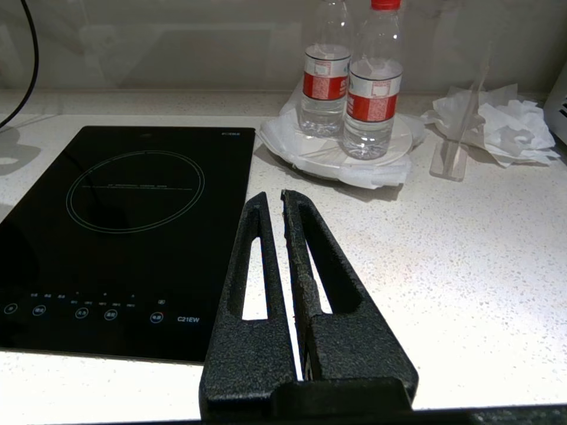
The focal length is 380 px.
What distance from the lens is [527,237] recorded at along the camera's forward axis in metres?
0.47

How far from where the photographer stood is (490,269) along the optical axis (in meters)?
0.43

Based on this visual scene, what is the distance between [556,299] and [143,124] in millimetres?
616

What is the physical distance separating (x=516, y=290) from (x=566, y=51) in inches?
17.62

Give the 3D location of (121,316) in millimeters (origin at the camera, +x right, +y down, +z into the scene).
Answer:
(-157, 101, 356)

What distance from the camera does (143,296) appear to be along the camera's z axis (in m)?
0.38

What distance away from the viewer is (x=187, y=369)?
0.33 m

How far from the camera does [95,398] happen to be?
11.90 inches

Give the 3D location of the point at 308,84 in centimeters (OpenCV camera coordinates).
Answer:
(3.2, -17.8, 53.7)

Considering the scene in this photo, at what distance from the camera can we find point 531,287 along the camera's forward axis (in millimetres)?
412

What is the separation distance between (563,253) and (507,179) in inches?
5.43

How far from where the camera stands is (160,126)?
0.64 m

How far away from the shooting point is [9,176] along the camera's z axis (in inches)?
20.86

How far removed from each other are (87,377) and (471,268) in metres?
0.40

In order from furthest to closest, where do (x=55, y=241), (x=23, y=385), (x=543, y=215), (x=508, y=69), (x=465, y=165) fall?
(x=508, y=69)
(x=465, y=165)
(x=543, y=215)
(x=55, y=241)
(x=23, y=385)

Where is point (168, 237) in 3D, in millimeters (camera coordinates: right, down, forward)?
(-137, 30, 439)

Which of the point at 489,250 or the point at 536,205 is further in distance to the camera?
the point at 536,205

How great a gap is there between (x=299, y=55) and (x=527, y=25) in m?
0.34

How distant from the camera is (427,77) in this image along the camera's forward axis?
0.66 meters

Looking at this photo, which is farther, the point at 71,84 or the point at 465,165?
the point at 71,84

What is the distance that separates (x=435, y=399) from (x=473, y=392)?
33 mm

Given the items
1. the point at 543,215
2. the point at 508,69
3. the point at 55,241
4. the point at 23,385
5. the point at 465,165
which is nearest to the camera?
the point at 23,385
